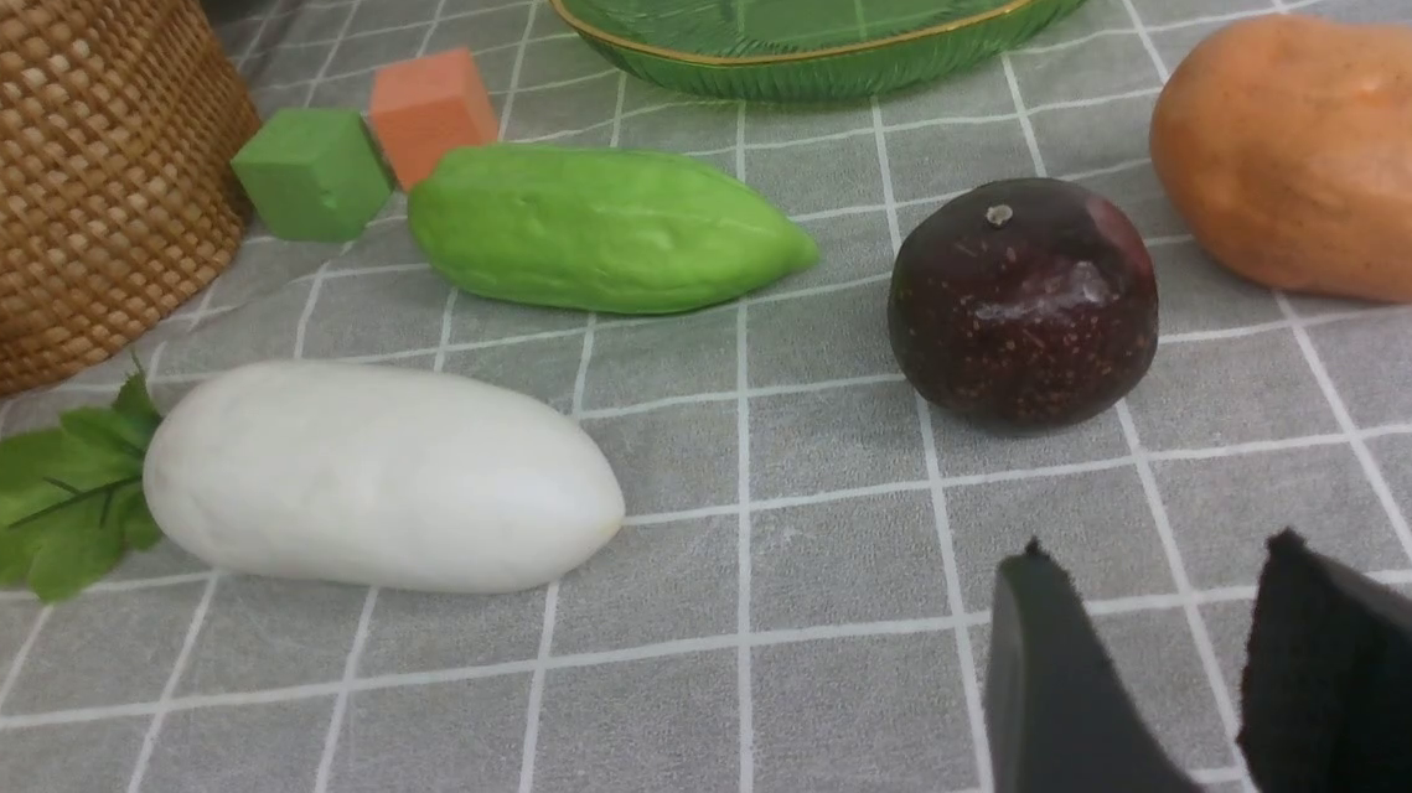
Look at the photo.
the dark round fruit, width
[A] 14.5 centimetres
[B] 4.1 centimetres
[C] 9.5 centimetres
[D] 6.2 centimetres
[D]
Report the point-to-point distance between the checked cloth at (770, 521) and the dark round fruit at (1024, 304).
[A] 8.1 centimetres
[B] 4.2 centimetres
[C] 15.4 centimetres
[A]
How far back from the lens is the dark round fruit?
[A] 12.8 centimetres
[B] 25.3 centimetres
[B]
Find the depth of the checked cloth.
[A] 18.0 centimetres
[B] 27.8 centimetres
[B]
